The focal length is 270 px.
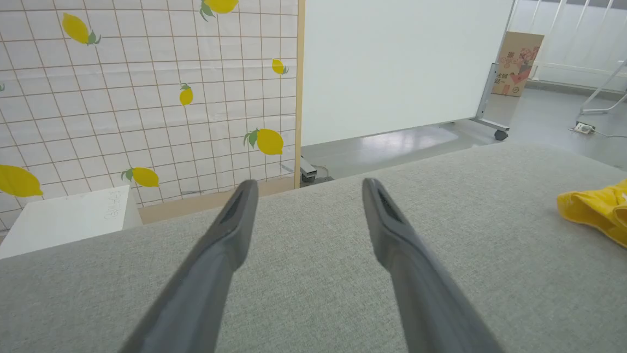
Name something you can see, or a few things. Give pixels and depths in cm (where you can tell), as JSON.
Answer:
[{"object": "wheeled white board", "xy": [404, 58], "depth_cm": 108.0}, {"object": "white box", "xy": [66, 218], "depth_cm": 53.3}, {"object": "garment", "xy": [611, 210]}, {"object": "lemon-patterned panel", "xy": [114, 80], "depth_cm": 53.3}]

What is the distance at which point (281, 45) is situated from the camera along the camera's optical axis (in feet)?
2.181

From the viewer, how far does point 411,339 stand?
6.7cm

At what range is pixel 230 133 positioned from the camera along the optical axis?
71.4 cm

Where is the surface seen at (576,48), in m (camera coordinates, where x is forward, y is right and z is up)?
(2.453, 2.466, 1.194)

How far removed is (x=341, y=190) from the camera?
30.6cm

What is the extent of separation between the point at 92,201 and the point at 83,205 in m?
0.019

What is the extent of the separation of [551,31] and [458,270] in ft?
11.355

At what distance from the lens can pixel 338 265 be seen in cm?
20.1

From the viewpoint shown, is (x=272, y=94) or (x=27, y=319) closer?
(x=27, y=319)

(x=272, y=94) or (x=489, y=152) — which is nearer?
(x=489, y=152)

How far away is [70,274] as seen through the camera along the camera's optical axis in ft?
0.598

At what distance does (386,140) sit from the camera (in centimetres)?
138.4

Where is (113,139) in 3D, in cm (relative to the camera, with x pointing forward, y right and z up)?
(58.6, -46.5, 8.7)

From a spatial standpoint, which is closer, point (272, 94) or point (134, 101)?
point (134, 101)

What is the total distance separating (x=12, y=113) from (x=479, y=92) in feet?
5.868

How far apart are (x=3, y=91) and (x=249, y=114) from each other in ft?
1.638

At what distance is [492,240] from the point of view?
9.22 inches
